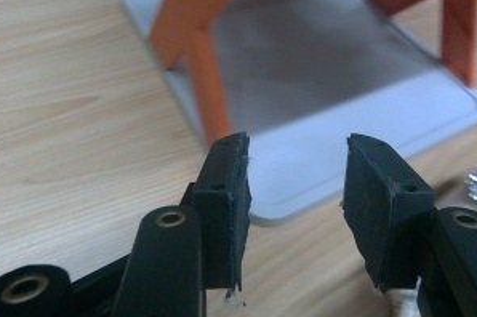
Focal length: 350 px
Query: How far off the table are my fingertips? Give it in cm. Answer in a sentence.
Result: The tips are 10.1 centimetres up.
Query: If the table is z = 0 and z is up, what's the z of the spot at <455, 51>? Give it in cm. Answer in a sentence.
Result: Its height is 2.5 centimetres.
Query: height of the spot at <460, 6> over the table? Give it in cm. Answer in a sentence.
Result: Its height is 5.8 centimetres.
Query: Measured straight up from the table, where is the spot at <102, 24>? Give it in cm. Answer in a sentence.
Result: It's 0.0 centimetres up.
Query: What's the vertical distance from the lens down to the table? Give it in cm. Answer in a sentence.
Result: The camera is at 19.5 centimetres.
